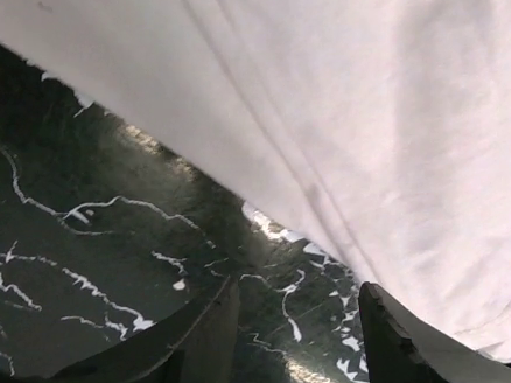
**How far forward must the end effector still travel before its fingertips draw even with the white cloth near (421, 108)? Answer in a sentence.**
Looking down the gripper's axis, the fingertips are behind the white cloth near (421, 108) by 0.084 m.

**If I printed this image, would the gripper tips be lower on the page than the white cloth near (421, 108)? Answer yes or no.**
Yes.

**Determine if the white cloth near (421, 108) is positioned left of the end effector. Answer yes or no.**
no

